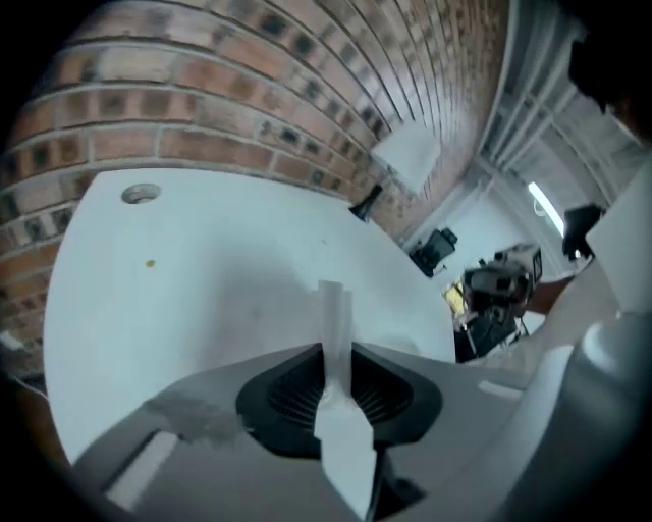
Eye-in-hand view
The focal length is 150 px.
- In this picture, how far from the camera is the white tabletop at (203, 285) in cm?
- 11.3 centimeters
- In this picture, how far from the camera is the spot at pixel (280, 341) in cm?
- 12.5 centimeters
- In this picture, how far from the camera is the spot at pixel (474, 258) in cm?
- 246.8 centimeters
- In this picture, how far from the camera is the spot at pixel (396, 207) in cm?
- 112.5 centimeters
